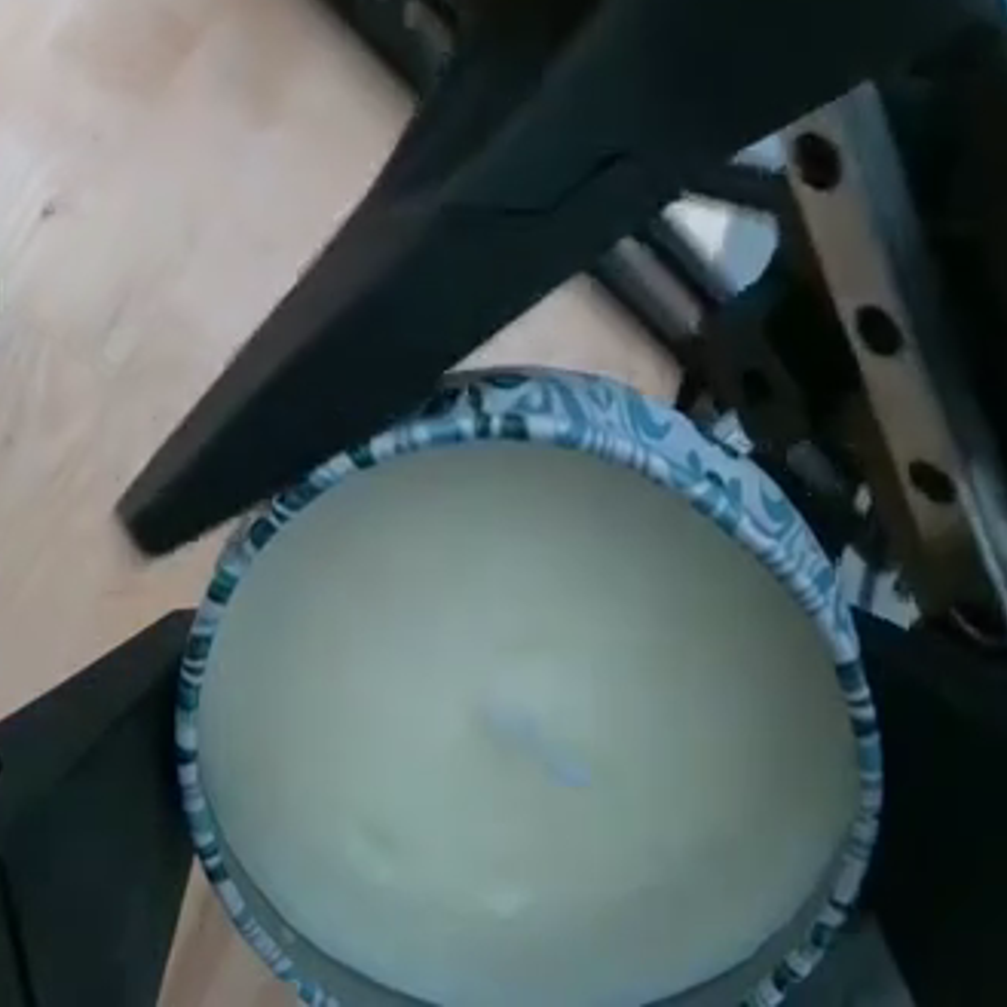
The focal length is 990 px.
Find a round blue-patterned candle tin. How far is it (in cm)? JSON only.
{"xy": [534, 775], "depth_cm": 8.9}
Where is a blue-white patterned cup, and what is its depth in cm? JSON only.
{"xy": [573, 411], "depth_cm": 7.8}
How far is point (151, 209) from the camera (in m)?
0.440
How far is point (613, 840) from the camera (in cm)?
8.9
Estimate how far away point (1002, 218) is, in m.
0.101
